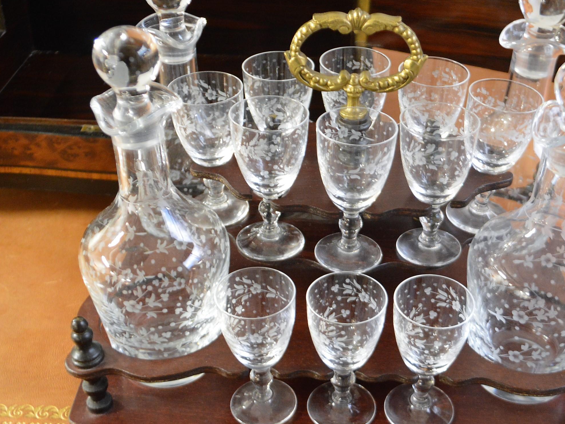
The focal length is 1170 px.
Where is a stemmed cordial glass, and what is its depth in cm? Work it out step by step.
Location: (269, 168)
Opposite edges: (269, 95), (270, 259)
Size in pixels = sqrt((270 - 269)^2 + (259 - 95)^2) = 164 px
Actual size ≈ 10.1 cm
Distance from the camera = focal length * actual size / size in pixels = 1170 * 10.1 / 164 = 72.1 cm
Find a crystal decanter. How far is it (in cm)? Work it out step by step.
Location: (149, 220)
Opposite edges: (123, 25), (168, 357)
Size in pixels = sqrt((168 - 123)^2 + (357 - 25)^2) = 335 px
Actual size ≈ 18.8 cm
Distance from the camera = focal length * actual size / size in pixels = 1170 * 18.8 / 335 = 65.7 cm
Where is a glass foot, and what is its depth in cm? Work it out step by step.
Location: (417, 414)
Opposite edges: (385, 406), (453, 416)
Size in pixels = sqrt((453 - 385)^2 + (416 - 406)^2) = 69 px
Actual size ≈ 3.9 cm
Distance from the camera = focal length * actual size / size in pixels = 1170 * 3.9 / 69 = 66.1 cm
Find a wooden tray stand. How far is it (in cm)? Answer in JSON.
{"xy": [302, 364], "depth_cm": 66.6}
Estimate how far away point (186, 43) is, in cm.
76.2
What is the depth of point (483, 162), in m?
0.745
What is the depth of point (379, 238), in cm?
74.4
